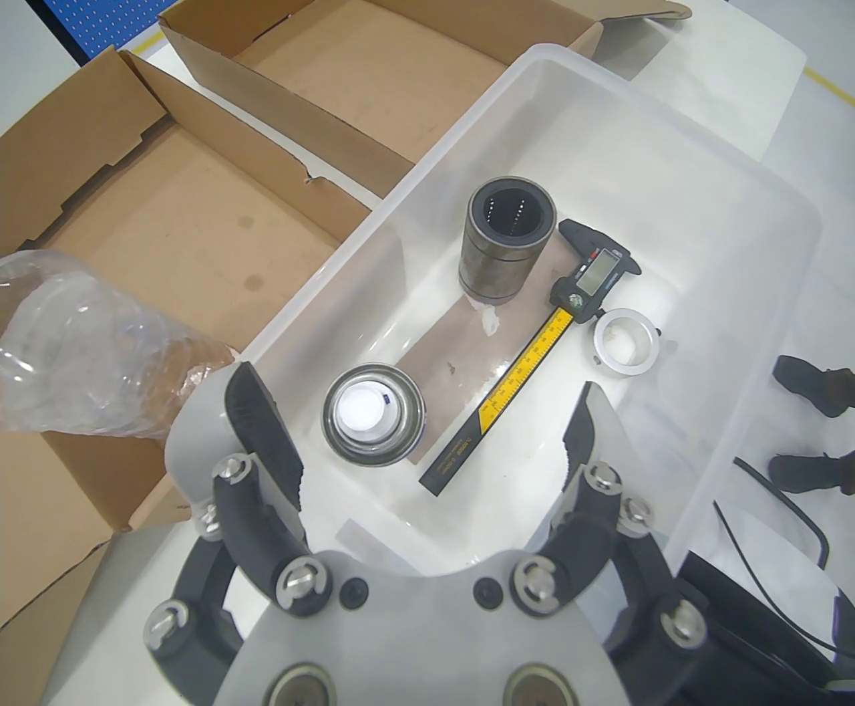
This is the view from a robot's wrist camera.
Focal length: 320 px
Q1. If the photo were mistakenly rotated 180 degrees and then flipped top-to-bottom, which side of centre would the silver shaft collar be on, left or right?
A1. Left

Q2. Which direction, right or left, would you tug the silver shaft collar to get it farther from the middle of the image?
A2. Right

